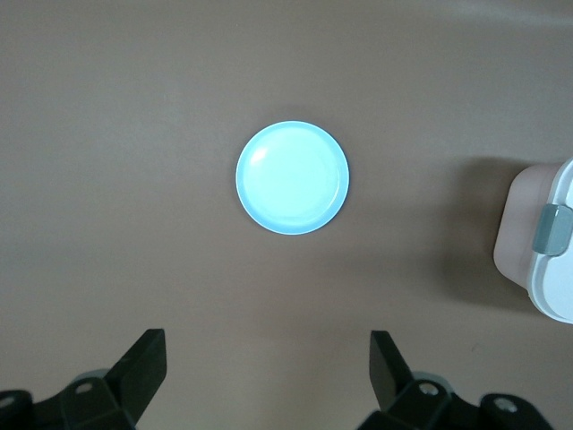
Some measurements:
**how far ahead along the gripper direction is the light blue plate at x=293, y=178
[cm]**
About 43.1 centimetres along the axis.

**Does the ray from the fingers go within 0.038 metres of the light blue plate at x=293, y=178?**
No

